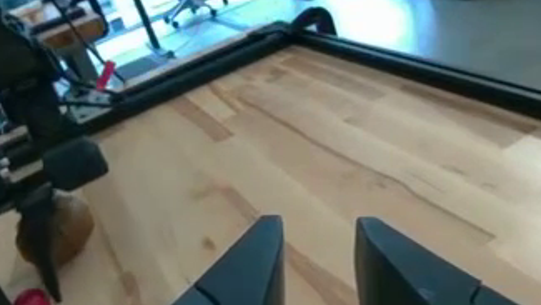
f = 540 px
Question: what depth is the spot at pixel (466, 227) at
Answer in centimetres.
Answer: Close to 36.2 cm.

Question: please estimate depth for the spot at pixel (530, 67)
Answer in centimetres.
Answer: Roughly 243.2 cm.

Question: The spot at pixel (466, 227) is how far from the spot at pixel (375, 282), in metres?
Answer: My estimate is 0.293 m.

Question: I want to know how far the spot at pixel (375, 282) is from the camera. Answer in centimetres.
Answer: Looks like 9.3 cm.

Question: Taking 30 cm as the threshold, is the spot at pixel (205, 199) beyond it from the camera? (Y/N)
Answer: Y.

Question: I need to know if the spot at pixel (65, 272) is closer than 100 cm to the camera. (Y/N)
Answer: Y.

